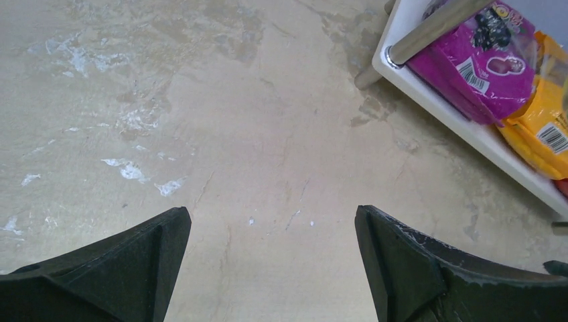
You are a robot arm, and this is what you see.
How far must the fingertips go to be at the yellow packet? No need to be exact.
=> Around 37 cm.
